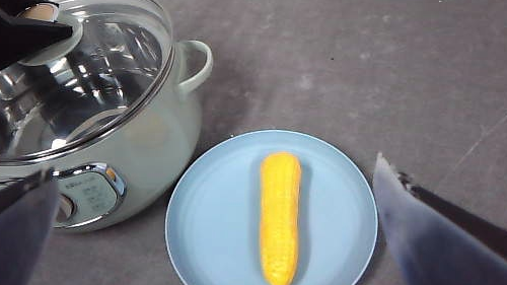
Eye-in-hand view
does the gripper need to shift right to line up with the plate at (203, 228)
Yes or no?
No
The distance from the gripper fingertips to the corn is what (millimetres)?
296 mm
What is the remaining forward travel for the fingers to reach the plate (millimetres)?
258 mm
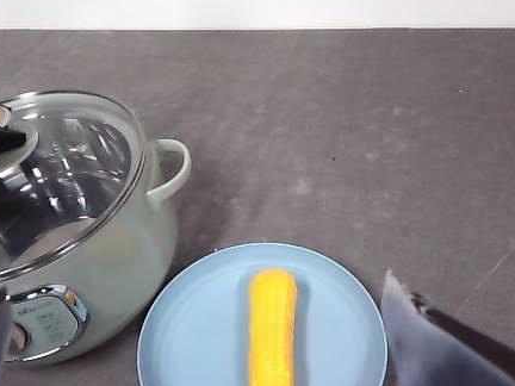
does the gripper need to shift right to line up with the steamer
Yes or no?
No
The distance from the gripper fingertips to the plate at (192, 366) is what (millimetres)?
335 mm
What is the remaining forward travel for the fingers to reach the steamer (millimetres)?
276 mm
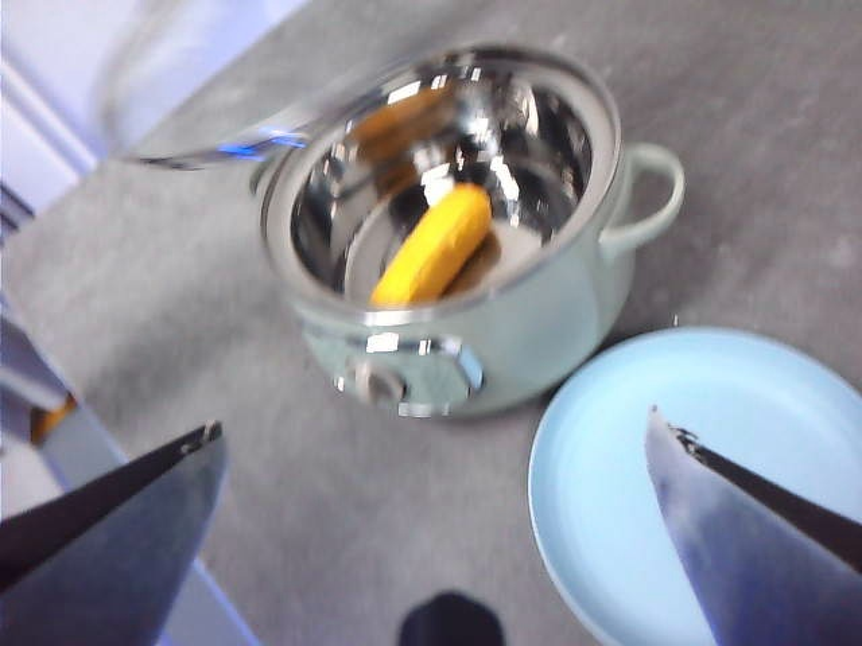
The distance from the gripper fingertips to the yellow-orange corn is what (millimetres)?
290 mm
